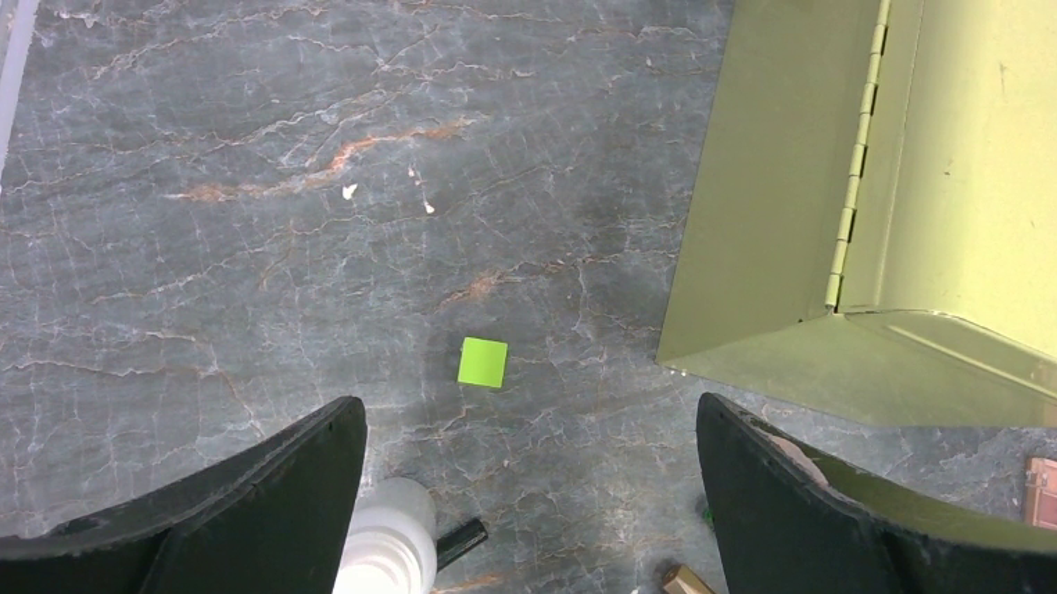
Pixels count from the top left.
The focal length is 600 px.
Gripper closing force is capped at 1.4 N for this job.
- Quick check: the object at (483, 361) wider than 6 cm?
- Nope
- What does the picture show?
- Two dark gripper fingers reach over a grey, veined surface with a small bright green square, a white bottle, an olive-green hinged box and a few other small items.
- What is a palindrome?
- A palindrome is a word or phrase that reads the same forwards and backwards.
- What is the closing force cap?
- 1.4 N
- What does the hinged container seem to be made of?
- Painted metal
